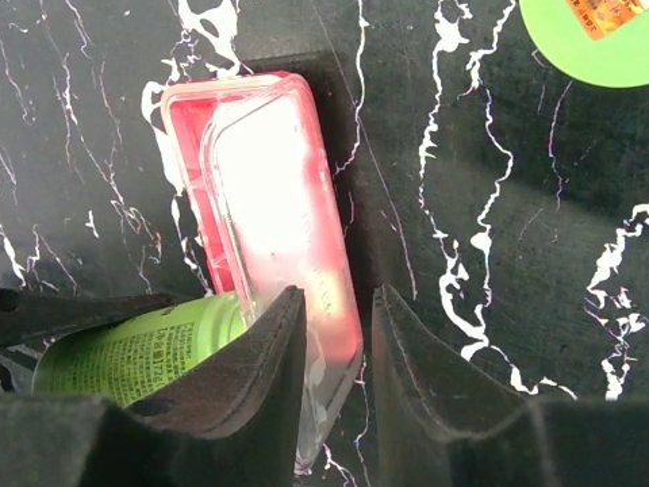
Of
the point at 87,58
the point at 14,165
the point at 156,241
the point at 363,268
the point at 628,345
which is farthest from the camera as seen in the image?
the point at 14,165

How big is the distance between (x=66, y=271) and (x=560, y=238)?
0.942 ft

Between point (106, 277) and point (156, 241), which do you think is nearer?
point (156, 241)

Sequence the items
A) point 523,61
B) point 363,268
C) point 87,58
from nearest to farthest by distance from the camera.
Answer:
1. point 523,61
2. point 363,268
3. point 87,58

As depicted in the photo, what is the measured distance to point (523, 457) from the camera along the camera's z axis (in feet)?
0.143

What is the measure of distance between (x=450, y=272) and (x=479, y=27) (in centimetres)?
8.6

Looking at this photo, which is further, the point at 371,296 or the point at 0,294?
the point at 371,296

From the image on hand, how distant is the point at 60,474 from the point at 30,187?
0.335 metres

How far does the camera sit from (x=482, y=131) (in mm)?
181

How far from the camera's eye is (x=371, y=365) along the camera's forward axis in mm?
257

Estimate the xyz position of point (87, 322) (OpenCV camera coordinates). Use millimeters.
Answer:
(-87, 29, 220)

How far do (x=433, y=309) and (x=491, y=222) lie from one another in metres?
0.046

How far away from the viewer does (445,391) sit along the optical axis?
0.081 metres

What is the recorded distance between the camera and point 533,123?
0.171m

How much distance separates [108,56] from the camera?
253 mm

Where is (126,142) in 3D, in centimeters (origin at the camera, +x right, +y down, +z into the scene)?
(-9.2, -4.7, 27.3)

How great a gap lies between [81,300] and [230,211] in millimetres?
83

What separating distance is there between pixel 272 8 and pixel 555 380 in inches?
6.50

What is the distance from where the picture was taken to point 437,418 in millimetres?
70

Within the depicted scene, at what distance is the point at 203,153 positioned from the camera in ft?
0.560

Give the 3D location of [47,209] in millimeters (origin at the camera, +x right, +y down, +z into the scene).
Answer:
(-156, -20, 335)

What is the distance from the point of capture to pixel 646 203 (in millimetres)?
165

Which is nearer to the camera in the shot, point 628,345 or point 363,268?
point 628,345
